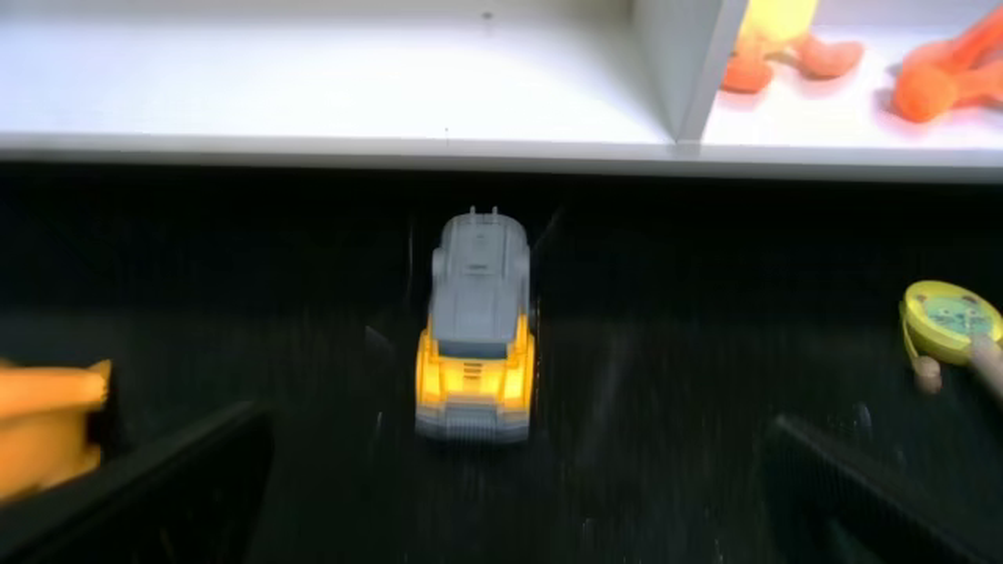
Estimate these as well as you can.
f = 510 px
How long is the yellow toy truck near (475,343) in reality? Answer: about 11.9 cm
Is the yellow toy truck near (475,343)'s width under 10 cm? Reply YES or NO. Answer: YES
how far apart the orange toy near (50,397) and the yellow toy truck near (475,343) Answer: about 18.2 cm
